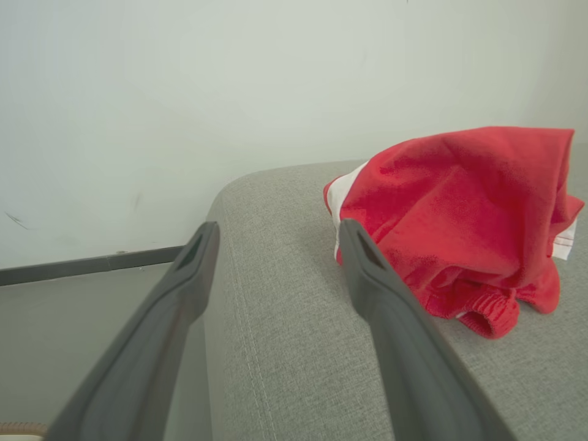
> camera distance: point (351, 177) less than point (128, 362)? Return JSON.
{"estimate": false}
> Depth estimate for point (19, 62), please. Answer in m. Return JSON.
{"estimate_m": 0.511}
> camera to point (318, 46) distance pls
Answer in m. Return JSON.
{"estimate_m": 0.676}
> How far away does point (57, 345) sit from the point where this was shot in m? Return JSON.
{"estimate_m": 0.578}
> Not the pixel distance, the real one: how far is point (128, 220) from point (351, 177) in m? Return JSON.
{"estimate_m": 0.687}
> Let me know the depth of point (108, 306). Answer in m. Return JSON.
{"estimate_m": 0.678}
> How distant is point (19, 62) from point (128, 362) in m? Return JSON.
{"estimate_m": 0.736}
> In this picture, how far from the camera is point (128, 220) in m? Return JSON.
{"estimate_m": 0.740}
